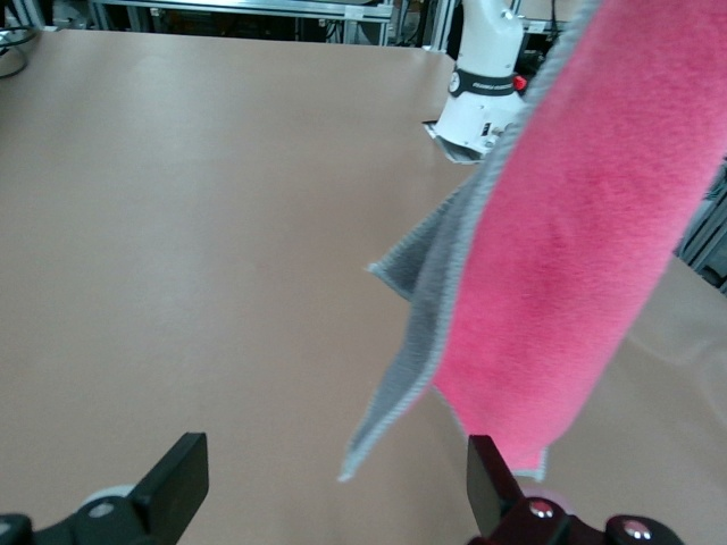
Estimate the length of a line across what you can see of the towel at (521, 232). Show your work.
Actual size: about 9.2 cm
Endpoints: (455, 192), (642, 306)
Size in pixels = sqrt((642 - 455)^2 + (306 - 192)^2) = 219 px
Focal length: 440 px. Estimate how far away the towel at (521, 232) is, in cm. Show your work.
Distance = focal length * actual size / size in pixels = 440 * 9.2 / 219 = 18.5 cm
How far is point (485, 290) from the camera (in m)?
0.213
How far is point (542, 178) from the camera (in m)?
0.183
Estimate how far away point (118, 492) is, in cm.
34.5
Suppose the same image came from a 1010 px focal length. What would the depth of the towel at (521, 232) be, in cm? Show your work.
Distance = focal length * actual size / size in pixels = 1010 * 9.2 / 219 = 42.4 cm
